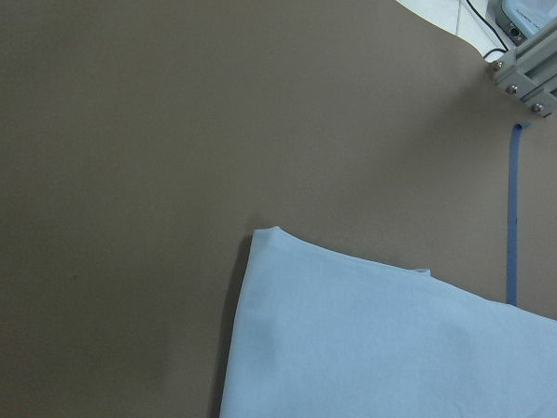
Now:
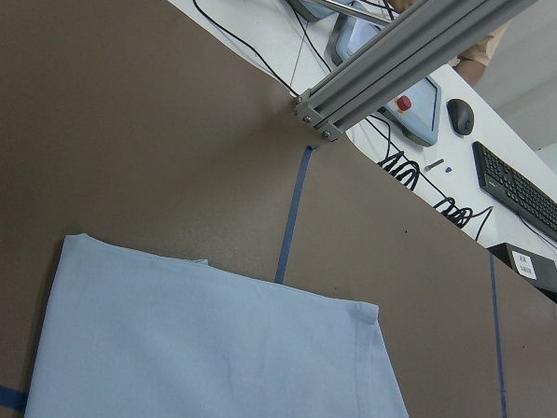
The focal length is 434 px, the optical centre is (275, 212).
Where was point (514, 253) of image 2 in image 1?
out of view
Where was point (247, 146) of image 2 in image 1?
[444, 129]
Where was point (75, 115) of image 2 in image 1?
[244, 102]
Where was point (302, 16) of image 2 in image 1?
out of view
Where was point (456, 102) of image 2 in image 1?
out of view
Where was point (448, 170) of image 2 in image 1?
out of view
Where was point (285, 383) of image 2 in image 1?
out of view
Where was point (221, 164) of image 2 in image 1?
[418, 155]
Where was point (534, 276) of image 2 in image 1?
out of view
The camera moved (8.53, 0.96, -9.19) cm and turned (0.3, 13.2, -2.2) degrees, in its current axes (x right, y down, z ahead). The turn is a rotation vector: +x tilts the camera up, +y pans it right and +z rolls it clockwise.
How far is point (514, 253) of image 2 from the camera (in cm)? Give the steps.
Same point in image 1: out of view, so can't triangulate
Depth ~ 87.5 cm
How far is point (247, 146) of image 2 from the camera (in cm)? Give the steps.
Same point in image 1: (444, 129)
Lens distortion: small
Corrected for the turn = (444, 129) rotated by (-0.3, -13.2, 2.2) degrees = (339, 141)
Shift in x = 339 - 247 = 92 px
Pixels from centre = 339 - 275 = 64 px
Depth = (focal length * move right - pixels from centre * move ahead) / shift = (434 * 8.53 - 64 * (-9.19)) / 92 = (3702.02 - (-588.16)) / 92 = 4290.18 / 92 = 46.6 cm
